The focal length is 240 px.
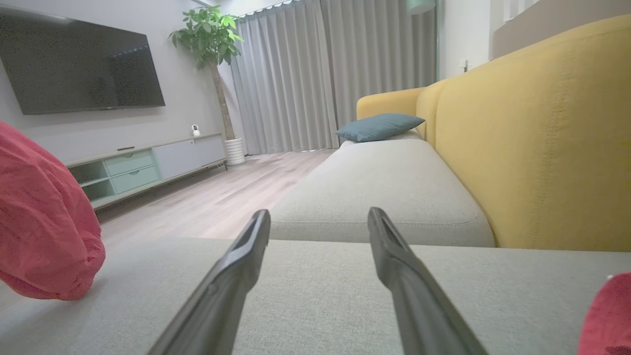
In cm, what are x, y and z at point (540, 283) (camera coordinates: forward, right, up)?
(25.8, 24.7, -9.6)

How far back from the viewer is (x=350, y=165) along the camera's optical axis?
94.0 centimetres

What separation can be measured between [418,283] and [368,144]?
140.0 centimetres

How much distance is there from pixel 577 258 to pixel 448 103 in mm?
905

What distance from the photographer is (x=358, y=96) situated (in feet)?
11.282

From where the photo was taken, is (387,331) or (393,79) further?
(393,79)

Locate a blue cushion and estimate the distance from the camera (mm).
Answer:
[380, 126], 1591 mm

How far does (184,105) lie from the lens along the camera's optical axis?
2958mm

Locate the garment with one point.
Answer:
[40, 222]

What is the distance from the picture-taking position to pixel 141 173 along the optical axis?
2116 mm

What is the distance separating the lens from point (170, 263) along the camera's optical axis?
0.420 m

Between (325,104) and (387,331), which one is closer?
(387,331)

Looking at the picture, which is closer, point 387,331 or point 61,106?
point 387,331

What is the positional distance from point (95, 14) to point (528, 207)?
326.8cm

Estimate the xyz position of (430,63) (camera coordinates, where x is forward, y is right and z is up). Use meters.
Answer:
(3.055, 1.456, 1.703)

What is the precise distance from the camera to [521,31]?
1.009m

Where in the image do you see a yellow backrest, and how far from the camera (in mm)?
[543, 123], 375 mm

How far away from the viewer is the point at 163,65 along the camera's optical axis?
267.4cm

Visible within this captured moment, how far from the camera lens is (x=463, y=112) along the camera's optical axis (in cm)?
79.0

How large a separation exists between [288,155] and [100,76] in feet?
7.424
